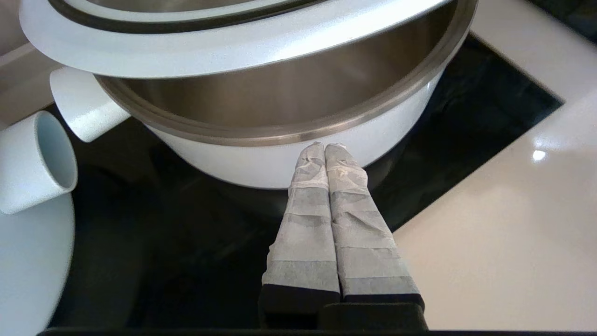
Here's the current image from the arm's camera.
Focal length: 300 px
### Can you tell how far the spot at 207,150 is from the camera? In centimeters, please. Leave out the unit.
21.8

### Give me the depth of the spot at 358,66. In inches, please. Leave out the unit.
13.1

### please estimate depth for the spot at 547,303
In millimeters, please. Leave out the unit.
240

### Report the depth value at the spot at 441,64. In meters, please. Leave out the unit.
0.196

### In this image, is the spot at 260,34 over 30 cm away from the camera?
no

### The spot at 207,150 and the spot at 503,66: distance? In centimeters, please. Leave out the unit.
33.2

